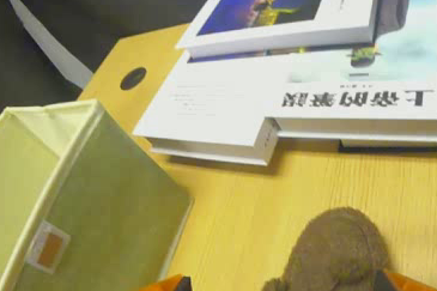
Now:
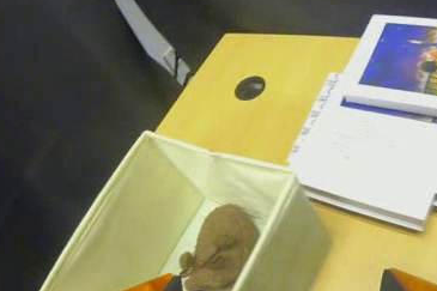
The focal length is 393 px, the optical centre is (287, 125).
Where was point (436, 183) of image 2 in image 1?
[268, 109]
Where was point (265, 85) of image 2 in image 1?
[145, 74]
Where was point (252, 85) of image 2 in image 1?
[135, 76]
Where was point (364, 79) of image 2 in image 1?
[201, 31]
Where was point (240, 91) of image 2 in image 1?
[124, 83]
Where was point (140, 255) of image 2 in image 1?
[12, 222]
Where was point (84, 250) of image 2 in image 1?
out of view
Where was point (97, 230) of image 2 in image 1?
out of view
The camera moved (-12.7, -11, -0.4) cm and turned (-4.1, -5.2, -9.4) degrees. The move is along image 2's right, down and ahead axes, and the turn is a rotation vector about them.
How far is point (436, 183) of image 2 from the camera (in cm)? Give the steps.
Same point in image 1: (268, 109)
Lens distortion: too large to triangulate
Depth ≈ 36.4 cm
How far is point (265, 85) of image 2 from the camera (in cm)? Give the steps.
Same point in image 1: (145, 74)
Lens distortion: too large to triangulate
Depth ≈ 67.9 cm
